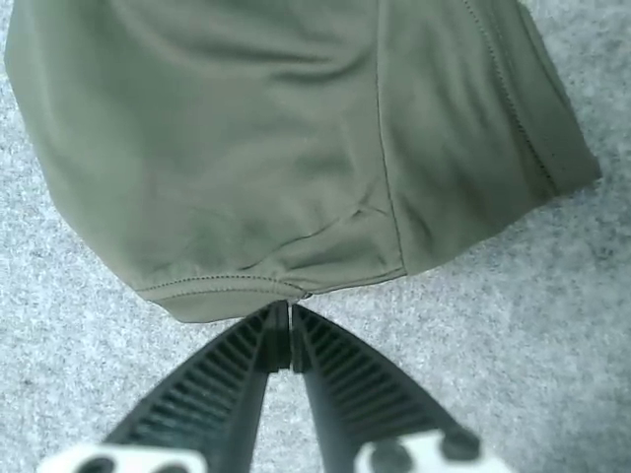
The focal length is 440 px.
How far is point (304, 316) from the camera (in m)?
0.126
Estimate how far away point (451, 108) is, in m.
0.201
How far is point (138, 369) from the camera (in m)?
0.258
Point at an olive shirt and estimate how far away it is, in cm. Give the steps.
Pixel: (295, 157)
Opposite edges: (39, 161), (596, 161)
Apparent size = 596 - 39 = 557 px
True size ≈ 27.0 cm
Distance from the camera = focal length * true size / apparent size = 440 * 27.0 / 557 = 21.3 cm
